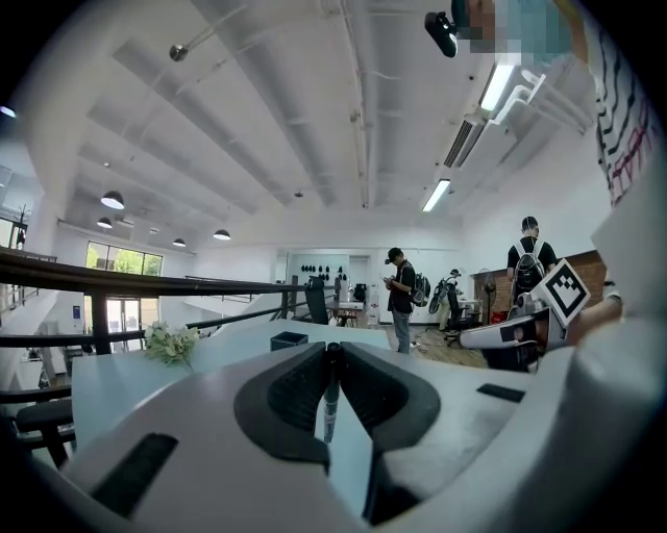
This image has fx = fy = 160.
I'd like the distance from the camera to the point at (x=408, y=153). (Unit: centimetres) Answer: Roughly 258.6 centimetres
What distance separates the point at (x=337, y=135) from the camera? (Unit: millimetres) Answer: Roughly 2431 millimetres
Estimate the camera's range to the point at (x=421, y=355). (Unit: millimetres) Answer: Roughly 2168 millimetres
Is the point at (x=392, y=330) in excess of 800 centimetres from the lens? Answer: No
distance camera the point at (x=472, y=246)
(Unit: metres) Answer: Roughly 3.506 metres
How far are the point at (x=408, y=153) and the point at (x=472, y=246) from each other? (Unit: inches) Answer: Roughly 120.0 inches
